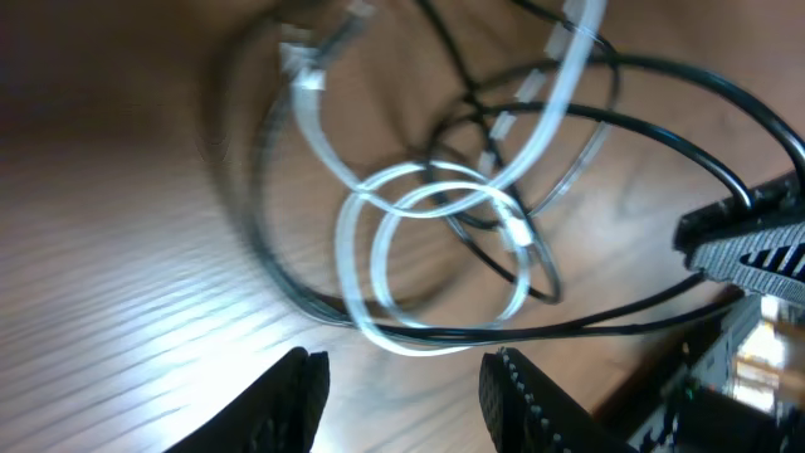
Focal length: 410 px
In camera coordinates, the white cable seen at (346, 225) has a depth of 196 millimetres.
